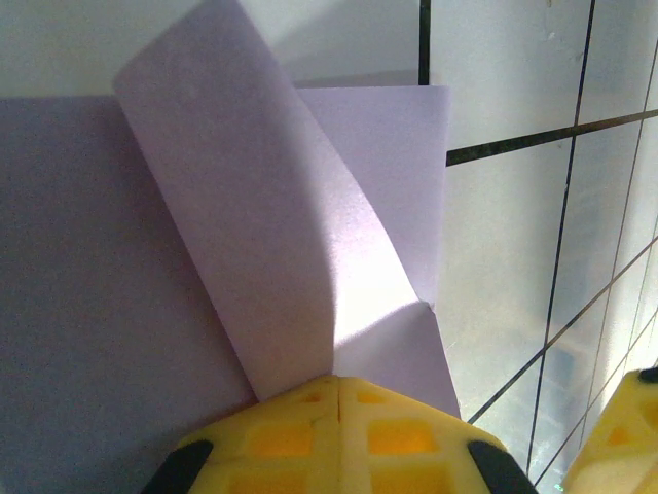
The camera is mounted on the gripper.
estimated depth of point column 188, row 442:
0.065 meters.
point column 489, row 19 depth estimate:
0.104 meters.
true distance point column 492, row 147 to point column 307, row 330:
0.079 meters.
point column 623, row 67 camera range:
0.182 meters.
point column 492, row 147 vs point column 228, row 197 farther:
Point column 492, row 147.
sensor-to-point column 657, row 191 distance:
0.286 meters.
